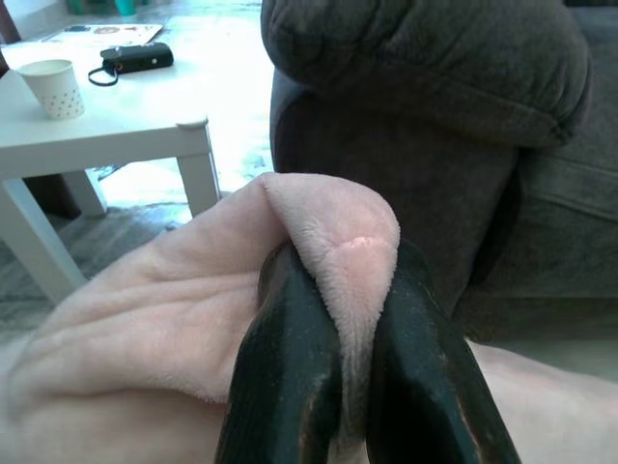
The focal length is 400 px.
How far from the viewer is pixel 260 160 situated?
3.497ft

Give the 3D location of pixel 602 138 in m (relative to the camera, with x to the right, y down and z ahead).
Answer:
(0.266, -0.084, 0.354)

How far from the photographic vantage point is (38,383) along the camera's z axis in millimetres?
100

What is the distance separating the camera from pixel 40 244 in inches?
23.29

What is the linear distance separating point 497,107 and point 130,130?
17.45 inches

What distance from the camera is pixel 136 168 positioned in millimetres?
1012

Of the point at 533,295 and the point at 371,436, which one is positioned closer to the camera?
the point at 371,436

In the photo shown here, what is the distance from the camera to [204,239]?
113 millimetres

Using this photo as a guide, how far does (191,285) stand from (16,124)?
1.884 feet

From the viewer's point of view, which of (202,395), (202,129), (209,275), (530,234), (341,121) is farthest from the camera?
(202,129)

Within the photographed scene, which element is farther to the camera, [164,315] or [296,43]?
[296,43]

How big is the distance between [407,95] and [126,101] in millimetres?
473

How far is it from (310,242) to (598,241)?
41.0cm

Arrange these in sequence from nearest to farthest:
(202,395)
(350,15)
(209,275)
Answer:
1. (202,395)
2. (209,275)
3. (350,15)

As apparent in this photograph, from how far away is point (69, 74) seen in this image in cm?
51.8

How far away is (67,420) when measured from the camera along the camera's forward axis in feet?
0.32

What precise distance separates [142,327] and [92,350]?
0.043 ft

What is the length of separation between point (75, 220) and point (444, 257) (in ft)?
2.69

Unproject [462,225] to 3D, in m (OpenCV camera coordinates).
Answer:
(0.148, -0.005, 0.383)

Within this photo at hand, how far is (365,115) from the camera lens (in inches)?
11.36

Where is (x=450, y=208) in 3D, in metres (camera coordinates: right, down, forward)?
(0.131, -0.021, 0.366)

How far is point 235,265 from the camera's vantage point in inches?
4.30

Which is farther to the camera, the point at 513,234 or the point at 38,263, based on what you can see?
the point at 38,263
